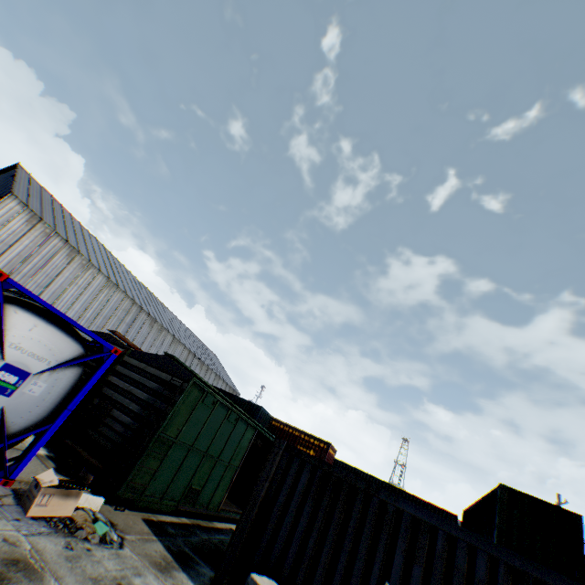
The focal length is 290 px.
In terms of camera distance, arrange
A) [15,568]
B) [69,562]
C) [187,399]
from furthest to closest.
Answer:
[187,399] > [69,562] > [15,568]

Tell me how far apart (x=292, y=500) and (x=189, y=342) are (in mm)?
48465

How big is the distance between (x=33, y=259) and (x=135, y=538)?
30704 millimetres

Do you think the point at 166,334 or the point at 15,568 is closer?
the point at 15,568

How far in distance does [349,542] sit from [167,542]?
14.8ft

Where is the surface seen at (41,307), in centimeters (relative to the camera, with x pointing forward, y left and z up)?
(581, 498, -30)

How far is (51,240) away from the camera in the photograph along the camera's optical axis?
1129 inches

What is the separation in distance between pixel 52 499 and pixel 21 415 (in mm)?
1681

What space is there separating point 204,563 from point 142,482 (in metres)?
2.49

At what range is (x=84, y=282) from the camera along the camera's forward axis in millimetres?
31562

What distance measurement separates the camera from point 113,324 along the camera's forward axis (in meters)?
34.6

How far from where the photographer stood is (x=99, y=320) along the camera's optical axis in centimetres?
3300

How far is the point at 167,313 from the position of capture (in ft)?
168

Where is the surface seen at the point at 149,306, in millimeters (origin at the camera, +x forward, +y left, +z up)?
(42438, 20755, -2056)

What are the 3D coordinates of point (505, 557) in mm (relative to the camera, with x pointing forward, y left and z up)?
(4773, -3468, -4318)

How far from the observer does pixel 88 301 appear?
105 ft

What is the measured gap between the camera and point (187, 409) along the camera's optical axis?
28.7 ft

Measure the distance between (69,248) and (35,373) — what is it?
31.1m

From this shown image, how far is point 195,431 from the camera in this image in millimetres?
9172

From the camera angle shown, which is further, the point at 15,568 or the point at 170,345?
the point at 170,345

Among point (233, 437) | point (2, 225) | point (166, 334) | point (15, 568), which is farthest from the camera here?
point (166, 334)

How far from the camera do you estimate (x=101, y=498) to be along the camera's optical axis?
21.2 feet

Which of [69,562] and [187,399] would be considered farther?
[187,399]
